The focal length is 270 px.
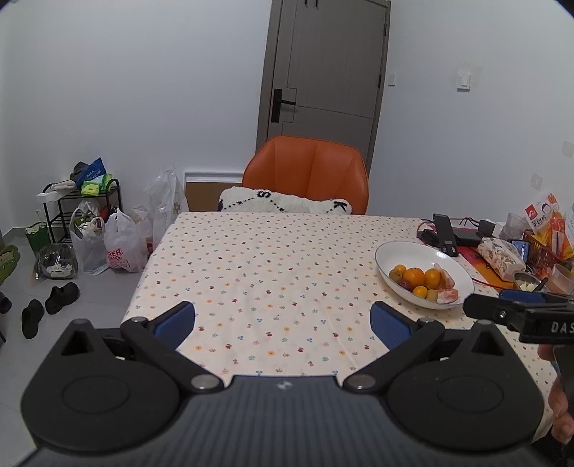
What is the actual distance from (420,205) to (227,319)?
1400 mm

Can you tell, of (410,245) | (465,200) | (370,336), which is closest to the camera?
(370,336)

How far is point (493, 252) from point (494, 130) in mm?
702

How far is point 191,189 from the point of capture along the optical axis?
170.8cm

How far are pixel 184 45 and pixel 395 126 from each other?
1512 millimetres

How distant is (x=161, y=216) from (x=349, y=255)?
4.510ft

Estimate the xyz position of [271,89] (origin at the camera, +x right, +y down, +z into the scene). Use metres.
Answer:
(-0.083, -0.990, 1.562)

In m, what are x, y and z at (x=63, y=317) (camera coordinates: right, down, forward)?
(-1.218, 0.429, 1.051)

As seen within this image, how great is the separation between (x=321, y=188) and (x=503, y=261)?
691mm

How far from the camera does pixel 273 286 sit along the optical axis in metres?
0.42

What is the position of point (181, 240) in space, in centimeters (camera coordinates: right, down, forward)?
(-20.5, 0.1, 51.0)

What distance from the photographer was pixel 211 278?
1.366 feet

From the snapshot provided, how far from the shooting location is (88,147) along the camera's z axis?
146.2 cm

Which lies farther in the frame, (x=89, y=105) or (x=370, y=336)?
(x=89, y=105)

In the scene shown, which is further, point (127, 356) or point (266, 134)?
point (266, 134)

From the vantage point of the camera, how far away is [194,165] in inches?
67.69

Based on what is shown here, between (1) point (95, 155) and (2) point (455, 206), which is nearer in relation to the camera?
(2) point (455, 206)

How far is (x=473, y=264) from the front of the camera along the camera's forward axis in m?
0.55

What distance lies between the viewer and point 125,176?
1639 mm

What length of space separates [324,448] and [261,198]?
2.971ft

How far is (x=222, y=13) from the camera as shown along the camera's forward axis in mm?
1240

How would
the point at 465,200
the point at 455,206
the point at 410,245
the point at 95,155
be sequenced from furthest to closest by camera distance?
the point at 95,155, the point at 455,206, the point at 465,200, the point at 410,245

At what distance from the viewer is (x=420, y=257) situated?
19.87 inches
